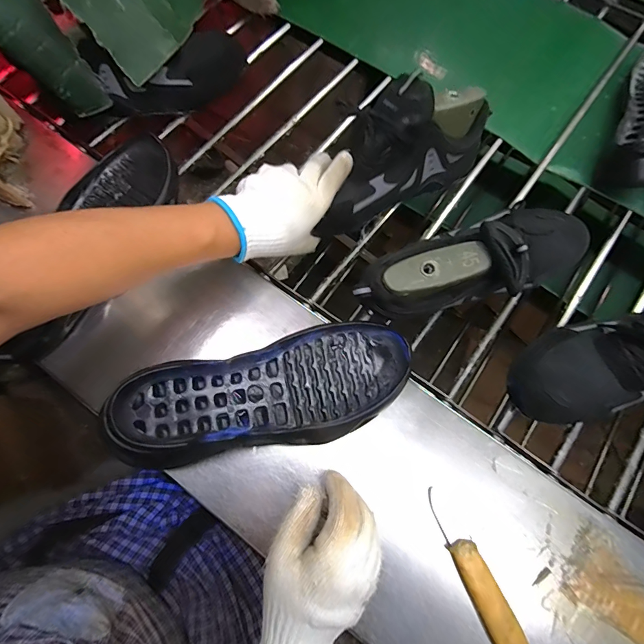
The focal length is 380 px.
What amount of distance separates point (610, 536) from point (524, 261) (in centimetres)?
29.6

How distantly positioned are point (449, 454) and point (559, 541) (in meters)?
0.132

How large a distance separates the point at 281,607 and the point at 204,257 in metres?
0.323

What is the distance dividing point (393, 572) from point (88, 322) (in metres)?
0.448

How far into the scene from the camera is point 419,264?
15.32 inches

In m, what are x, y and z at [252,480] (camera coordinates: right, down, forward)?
(-0.073, 0.167, 0.399)

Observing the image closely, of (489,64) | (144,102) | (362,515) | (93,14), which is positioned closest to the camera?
(362,515)

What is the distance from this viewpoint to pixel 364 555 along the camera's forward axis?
327mm

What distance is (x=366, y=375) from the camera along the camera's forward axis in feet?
1.389

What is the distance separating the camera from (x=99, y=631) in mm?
291

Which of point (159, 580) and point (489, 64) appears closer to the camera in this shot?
point (159, 580)

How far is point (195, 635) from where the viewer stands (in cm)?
46.0

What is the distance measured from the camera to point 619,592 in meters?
0.373

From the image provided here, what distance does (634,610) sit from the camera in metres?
0.370

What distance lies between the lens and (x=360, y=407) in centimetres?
41.0

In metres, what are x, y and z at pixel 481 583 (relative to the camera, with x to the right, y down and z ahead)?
(0.152, 0.248, 0.362)

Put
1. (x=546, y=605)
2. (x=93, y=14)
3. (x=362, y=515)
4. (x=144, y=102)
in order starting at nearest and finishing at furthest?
1. (x=362, y=515)
2. (x=546, y=605)
3. (x=93, y=14)
4. (x=144, y=102)

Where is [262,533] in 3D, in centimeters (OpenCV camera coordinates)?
(-6.0, 21.5, 38.6)

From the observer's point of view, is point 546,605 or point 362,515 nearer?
point 362,515

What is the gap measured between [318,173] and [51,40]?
37.8 cm

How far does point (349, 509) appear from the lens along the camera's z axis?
32.5 cm

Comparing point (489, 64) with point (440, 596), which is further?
point (489, 64)

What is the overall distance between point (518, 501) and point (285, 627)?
261 mm
